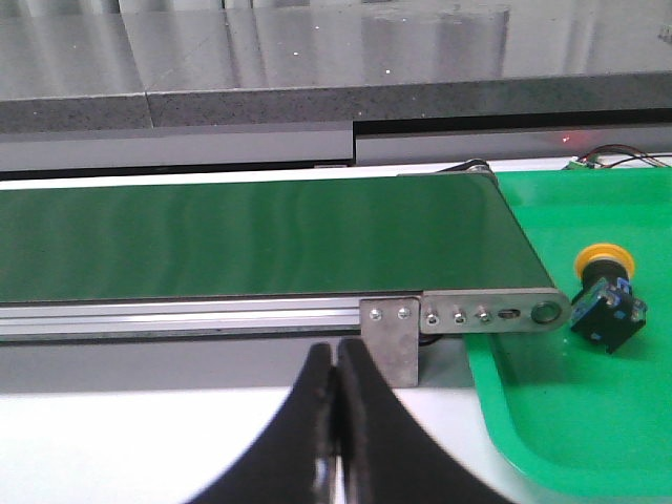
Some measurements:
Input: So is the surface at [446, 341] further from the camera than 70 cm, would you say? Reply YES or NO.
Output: NO.
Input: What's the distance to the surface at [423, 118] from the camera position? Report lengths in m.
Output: Around 0.559 m.
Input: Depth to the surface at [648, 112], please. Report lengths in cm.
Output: Around 58.2 cm.
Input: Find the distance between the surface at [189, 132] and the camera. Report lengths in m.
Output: Around 0.583 m.
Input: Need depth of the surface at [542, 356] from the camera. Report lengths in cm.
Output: Around 33.4 cm.
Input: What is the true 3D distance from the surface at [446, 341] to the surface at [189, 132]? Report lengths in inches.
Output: Around 15.0 in.
